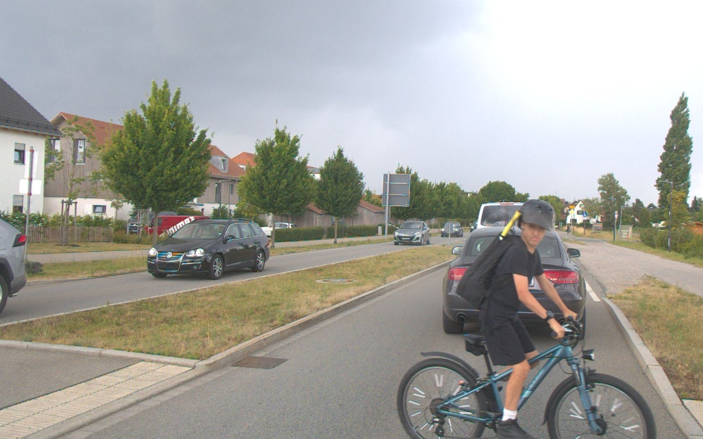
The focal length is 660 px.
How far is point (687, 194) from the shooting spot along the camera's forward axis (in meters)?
71.1

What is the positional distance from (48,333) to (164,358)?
2.05m

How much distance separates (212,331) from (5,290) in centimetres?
381

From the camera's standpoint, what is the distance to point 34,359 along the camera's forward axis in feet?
22.5

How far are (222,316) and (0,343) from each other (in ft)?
9.98

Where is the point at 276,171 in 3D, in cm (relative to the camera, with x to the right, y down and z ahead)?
(-428, -261, 3783)

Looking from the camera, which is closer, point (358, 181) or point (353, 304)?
point (353, 304)

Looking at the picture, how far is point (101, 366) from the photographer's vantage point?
6623 millimetres

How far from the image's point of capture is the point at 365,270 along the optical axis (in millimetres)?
18115

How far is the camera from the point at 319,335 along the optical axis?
8.78m

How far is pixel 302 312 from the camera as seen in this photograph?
9.96 m

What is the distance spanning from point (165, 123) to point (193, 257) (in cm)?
1168

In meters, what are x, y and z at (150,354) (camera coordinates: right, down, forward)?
(-2.12, 1.36, 7.06)

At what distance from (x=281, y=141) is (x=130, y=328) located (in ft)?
102

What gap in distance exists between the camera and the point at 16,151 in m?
38.6

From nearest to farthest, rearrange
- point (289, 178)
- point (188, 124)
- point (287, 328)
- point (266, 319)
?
point (287, 328) < point (266, 319) < point (188, 124) < point (289, 178)

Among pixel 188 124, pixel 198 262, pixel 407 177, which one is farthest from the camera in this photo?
pixel 407 177

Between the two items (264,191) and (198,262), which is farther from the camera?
(264,191)

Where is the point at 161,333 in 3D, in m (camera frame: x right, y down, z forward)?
(-2.38, 1.37, 8.36)

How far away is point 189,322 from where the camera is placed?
30.2ft

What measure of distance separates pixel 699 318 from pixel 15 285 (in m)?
10.2

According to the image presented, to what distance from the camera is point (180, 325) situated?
9.02m

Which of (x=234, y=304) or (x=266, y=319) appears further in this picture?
(x=234, y=304)
